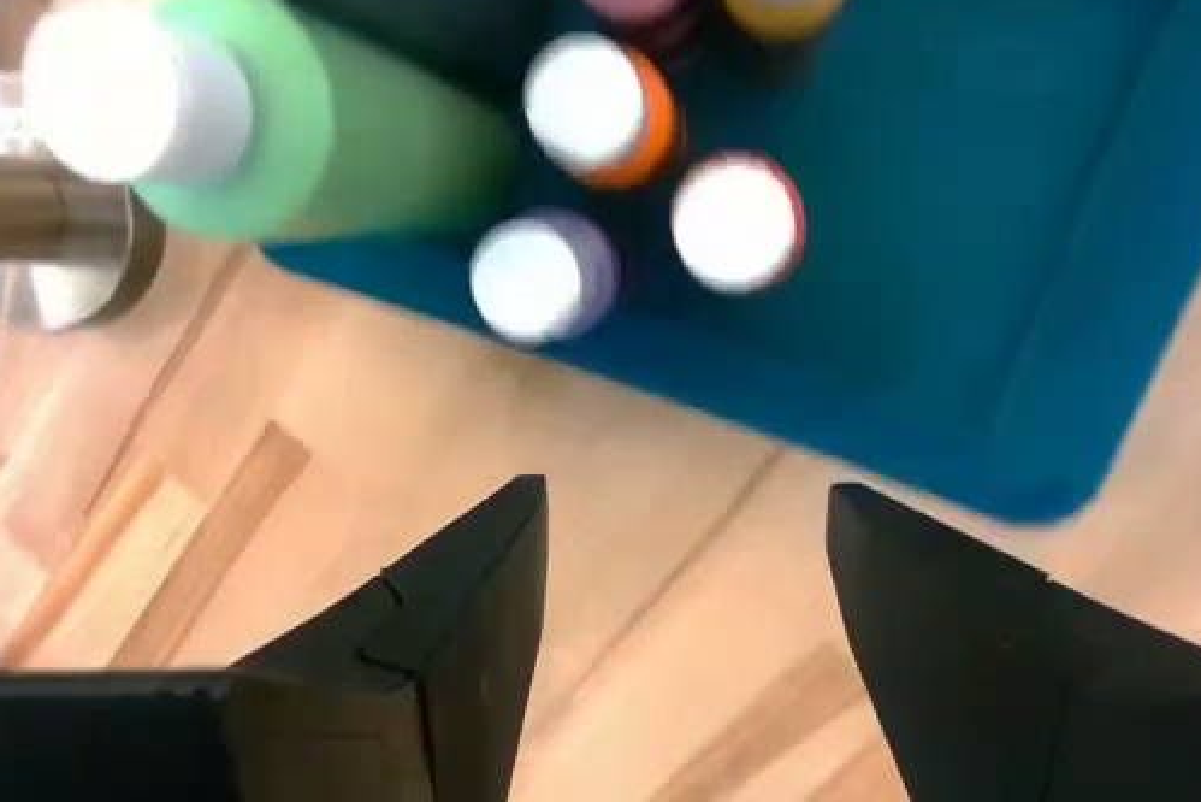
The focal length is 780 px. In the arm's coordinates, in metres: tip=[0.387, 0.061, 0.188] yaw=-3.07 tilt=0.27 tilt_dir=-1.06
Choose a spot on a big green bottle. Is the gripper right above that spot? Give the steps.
Big green bottle: pixel (275, 102)
Where the gripper would land: (703, 402)
Gap right in the image ≈ -0.078 m
Gap up in the image ≈ 0.067 m
Image right, in the arm's axes = (cos(yaw), sin(yaw)) = (cos(-3.07), sin(-3.07)) = (-0.997, -0.072)
Image up, in the arm's axes = (-sin(yaw), cos(yaw)) = (0.072, -0.997)
Move = gap right × image right + gap up × image up = -0.078 × (-0.997, -0.072) + 0.067 × (0.072, -0.997) = (0.083, -0.061) m
New position = tip + move = (0.387, 0.061) + (0.083, -0.061) = (0.470, 0.000) m
Length of the move = √(0.083² + (-0.061)²) = 0.103 m
Lined up (within 0.02 m)? 0.103 ≥ 0.02, so no
